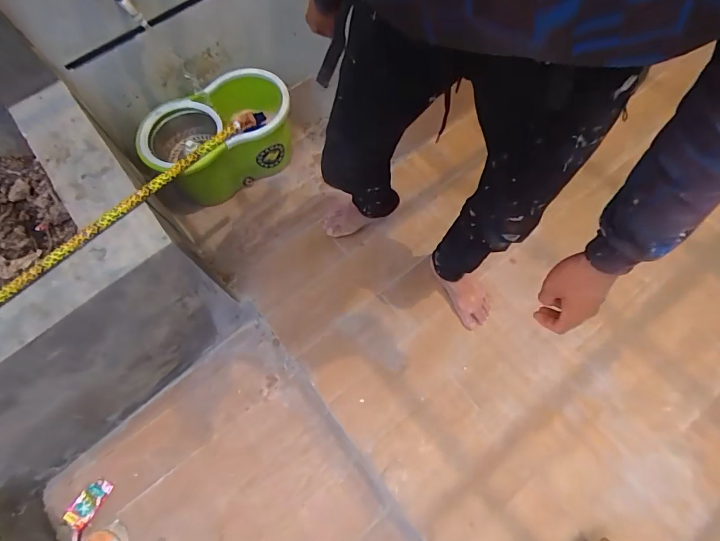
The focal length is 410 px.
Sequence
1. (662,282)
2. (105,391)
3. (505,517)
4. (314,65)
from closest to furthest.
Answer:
1. (505,517)
2. (105,391)
3. (662,282)
4. (314,65)

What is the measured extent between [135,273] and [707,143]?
34.90 inches

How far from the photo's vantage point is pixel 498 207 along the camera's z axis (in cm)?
70.3

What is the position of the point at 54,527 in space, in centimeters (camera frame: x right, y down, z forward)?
(-80.2, 67.4, 108.1)

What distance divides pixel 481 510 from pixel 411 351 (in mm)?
401

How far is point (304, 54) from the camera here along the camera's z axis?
157.5cm

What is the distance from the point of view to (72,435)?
1.064 meters

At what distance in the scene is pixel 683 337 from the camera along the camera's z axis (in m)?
1.109

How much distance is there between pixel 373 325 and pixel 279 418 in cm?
39.4

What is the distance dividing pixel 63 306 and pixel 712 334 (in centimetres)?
153.1

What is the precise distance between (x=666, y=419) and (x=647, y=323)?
24.8cm

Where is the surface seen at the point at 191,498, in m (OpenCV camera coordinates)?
(-0.459, 0.620, 1.124)

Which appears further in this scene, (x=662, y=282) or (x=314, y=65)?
(x=314, y=65)

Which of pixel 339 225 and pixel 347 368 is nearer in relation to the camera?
pixel 347 368

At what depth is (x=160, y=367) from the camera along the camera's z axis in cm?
113.7

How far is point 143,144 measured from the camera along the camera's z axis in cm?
116.6

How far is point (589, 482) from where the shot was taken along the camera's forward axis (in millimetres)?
992

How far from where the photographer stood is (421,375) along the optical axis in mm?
1108

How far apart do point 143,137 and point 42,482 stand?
3.226ft

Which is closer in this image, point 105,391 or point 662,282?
point 105,391

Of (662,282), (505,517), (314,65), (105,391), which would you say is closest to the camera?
(505,517)

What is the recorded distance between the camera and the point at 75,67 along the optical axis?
1034 mm

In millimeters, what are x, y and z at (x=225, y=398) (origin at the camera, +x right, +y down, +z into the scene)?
(-401, 379, 1225)
